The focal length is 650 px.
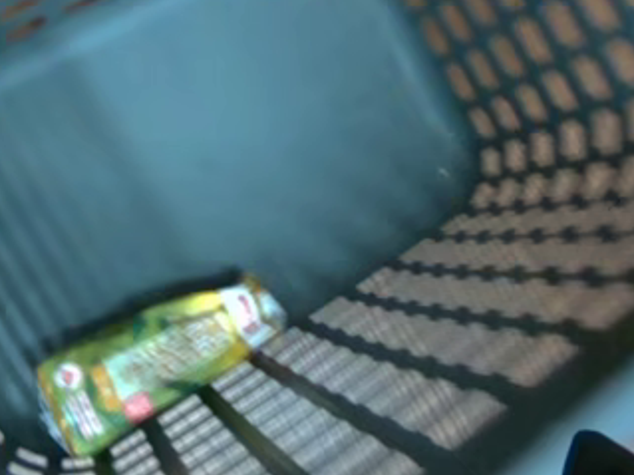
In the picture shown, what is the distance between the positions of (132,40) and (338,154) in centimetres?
15.3

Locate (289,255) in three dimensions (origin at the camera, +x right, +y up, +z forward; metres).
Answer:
(-0.019, -0.012, 0.419)

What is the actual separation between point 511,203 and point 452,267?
84mm

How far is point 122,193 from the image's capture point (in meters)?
0.39

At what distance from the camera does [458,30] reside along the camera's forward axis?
427 millimetres

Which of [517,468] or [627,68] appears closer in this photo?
[517,468]

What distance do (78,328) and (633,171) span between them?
316 mm

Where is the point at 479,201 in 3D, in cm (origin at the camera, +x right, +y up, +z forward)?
(10.8, 2.4, 44.2)

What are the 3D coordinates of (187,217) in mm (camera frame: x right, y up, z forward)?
(-82, 12, 400)

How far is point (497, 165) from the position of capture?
0.45m

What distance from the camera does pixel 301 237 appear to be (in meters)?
0.42

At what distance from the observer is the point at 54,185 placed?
37.5cm

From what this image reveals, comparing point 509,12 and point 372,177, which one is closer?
point 509,12

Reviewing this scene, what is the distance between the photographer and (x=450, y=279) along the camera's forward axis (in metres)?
0.34

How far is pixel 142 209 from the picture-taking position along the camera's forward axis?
0.39m

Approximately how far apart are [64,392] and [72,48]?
20.7cm

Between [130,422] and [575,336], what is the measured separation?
0.22 meters

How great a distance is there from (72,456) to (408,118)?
0.30 m

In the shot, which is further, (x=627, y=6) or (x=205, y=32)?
(x=205, y=32)

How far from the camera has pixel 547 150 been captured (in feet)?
1.33

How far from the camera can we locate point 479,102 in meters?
0.44

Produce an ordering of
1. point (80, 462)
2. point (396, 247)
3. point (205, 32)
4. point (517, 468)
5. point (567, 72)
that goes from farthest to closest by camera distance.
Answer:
point (396, 247) > point (205, 32) > point (567, 72) > point (80, 462) > point (517, 468)

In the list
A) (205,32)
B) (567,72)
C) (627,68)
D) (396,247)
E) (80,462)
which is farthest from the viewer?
(396,247)
